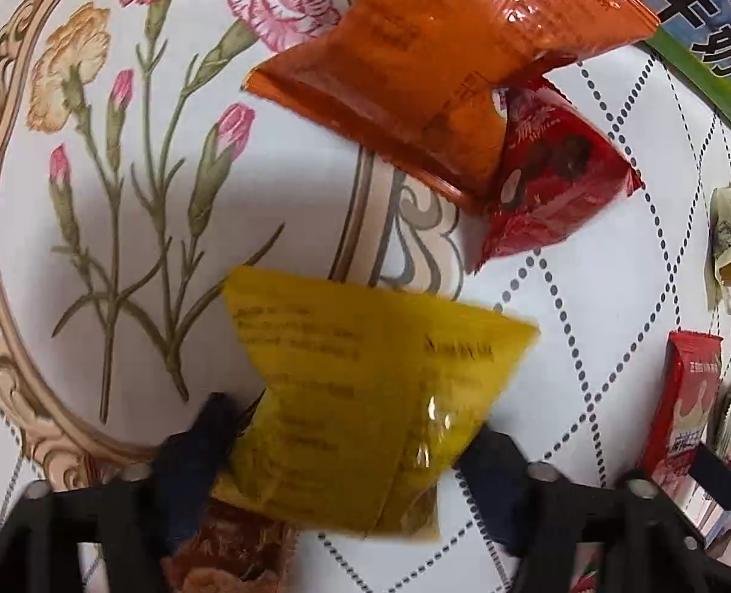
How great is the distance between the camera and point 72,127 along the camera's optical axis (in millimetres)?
121

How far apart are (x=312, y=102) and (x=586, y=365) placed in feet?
0.59

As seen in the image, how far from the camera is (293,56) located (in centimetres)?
11.5

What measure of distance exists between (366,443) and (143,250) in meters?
0.12

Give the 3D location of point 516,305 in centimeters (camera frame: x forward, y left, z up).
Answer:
(16.0, -6.9, -0.4)

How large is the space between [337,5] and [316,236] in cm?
11.5

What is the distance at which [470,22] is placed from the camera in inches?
3.21

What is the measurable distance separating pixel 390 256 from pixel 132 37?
0.532 feet

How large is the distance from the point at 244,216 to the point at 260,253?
0.054ft

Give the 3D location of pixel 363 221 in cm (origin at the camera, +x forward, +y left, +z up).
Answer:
(14.9, 0.1, 3.0)

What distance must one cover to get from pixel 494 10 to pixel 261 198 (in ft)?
0.36

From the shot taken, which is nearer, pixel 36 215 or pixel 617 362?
pixel 36 215

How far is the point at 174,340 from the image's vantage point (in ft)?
0.46

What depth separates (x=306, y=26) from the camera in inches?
5.36

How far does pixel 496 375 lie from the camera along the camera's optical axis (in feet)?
0.30

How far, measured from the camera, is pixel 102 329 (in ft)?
0.44

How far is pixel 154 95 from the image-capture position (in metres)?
0.13

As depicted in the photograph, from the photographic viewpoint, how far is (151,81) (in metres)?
0.13

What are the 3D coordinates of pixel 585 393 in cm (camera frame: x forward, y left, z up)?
(17.1, -11.9, -5.1)

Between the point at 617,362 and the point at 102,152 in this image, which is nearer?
the point at 102,152
